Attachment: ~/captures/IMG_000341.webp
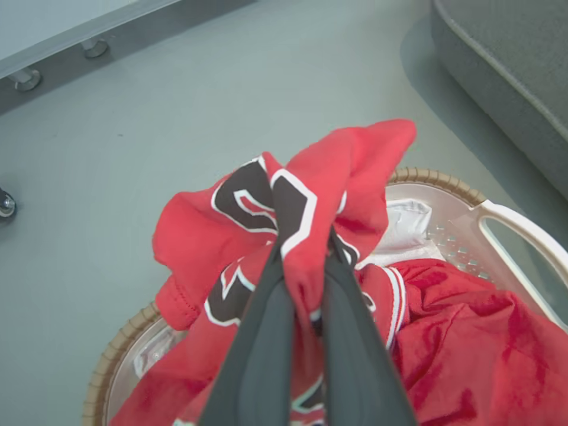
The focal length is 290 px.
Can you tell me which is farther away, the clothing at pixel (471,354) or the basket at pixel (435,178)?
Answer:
the basket
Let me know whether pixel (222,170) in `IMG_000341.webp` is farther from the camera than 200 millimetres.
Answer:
yes
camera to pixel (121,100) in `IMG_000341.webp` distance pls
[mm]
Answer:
approx. 413 millimetres
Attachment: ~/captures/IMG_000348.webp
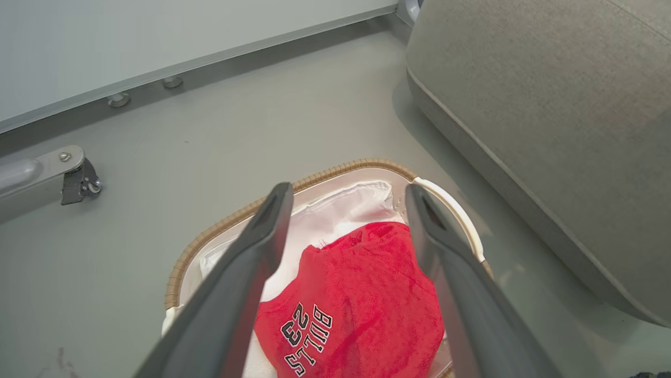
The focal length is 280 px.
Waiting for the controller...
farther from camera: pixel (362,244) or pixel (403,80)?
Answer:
pixel (403,80)
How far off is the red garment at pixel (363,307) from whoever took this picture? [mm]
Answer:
approx. 278 millimetres
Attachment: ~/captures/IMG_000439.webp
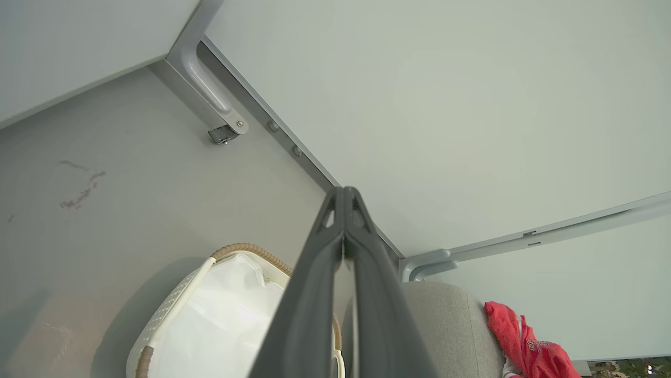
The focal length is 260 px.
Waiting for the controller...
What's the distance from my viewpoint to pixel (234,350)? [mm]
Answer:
approx. 414 millimetres
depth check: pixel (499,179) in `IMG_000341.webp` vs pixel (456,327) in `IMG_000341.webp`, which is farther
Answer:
pixel (499,179) in `IMG_000341.webp`
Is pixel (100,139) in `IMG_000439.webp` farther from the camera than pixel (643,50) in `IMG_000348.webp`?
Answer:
yes
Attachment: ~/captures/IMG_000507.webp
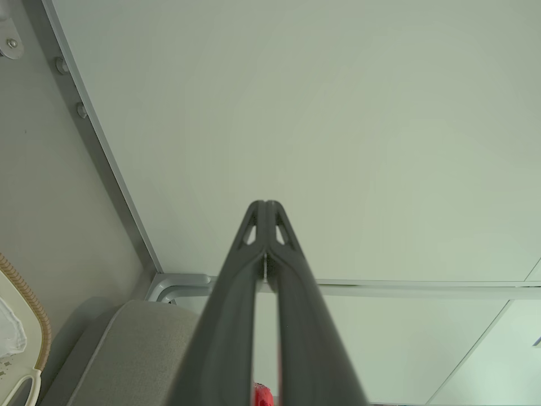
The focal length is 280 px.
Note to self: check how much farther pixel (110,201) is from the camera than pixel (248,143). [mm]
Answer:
approx. 157 millimetres
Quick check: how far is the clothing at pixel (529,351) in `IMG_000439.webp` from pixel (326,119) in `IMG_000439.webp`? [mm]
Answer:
approx. 668 millimetres
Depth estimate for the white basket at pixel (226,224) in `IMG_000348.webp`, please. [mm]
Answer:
approx. 299 millimetres
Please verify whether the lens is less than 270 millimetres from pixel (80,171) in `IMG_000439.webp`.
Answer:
no
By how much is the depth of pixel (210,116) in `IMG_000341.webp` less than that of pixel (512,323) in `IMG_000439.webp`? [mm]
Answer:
137 millimetres
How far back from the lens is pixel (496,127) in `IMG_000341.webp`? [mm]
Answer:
approx. 382 millimetres
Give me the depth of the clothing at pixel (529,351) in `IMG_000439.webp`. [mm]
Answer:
approx. 482 millimetres
